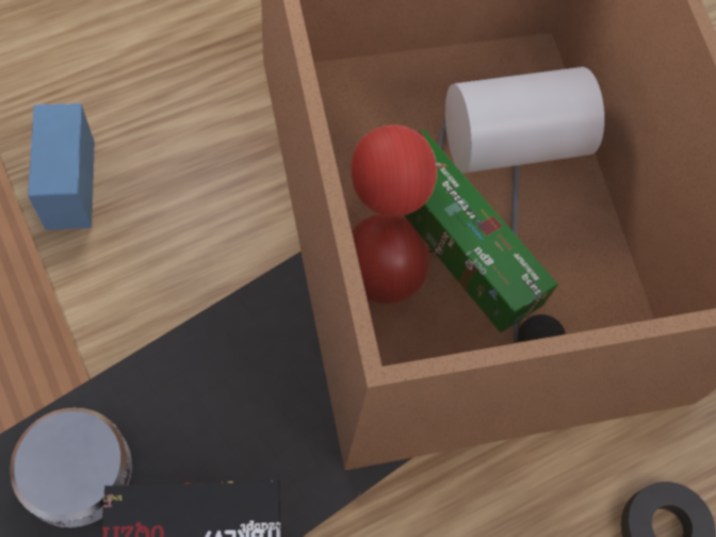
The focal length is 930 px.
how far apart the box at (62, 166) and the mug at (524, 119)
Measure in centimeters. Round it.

38 centimetres

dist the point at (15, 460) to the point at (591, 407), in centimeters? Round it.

43 centimetres

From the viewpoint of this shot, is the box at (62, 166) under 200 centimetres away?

Yes

